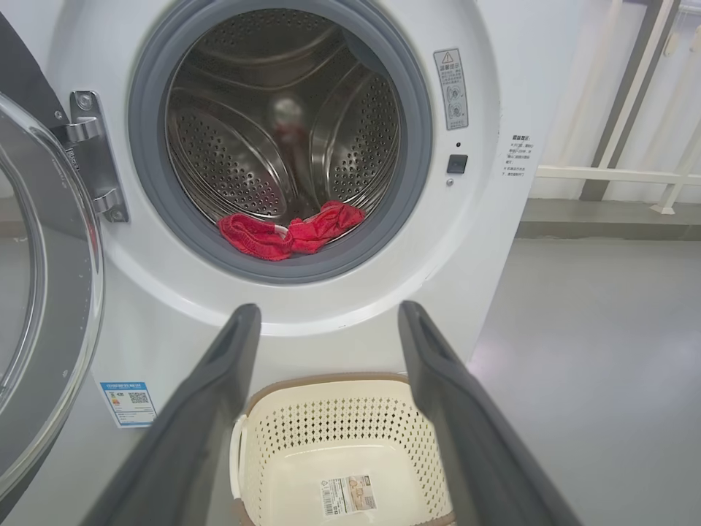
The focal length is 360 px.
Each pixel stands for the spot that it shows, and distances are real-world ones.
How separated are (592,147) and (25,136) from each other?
1659 mm

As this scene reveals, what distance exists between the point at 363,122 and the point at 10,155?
56.3cm

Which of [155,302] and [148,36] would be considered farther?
[155,302]

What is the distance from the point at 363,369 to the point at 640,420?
21.80 inches

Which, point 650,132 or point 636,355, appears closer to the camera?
point 636,355

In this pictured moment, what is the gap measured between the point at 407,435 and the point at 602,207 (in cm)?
136.2

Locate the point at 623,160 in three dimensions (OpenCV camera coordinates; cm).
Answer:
(106.3, -39.9, 140.6)

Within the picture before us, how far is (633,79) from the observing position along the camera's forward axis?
1.238 meters

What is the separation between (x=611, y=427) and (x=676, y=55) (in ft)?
4.410

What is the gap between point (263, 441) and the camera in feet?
1.677

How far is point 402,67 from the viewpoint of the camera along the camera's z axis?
35.4cm

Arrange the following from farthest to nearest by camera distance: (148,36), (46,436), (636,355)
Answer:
(636,355) > (148,36) > (46,436)

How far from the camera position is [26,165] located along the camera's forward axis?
213 mm

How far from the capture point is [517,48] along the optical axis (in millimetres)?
348

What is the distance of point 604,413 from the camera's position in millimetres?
688

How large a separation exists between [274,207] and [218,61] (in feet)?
0.972

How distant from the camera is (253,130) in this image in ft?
2.292

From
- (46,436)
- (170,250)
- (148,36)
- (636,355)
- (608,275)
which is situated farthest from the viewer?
(608,275)

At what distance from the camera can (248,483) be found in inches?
17.36

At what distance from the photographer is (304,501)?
0.503m

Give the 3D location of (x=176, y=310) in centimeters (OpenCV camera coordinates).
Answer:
(-22.1, 6.1, 43.9)

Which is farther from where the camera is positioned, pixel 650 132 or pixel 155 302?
pixel 650 132

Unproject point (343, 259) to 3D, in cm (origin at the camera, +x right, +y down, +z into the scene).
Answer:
(-0.9, -0.3, 46.4)
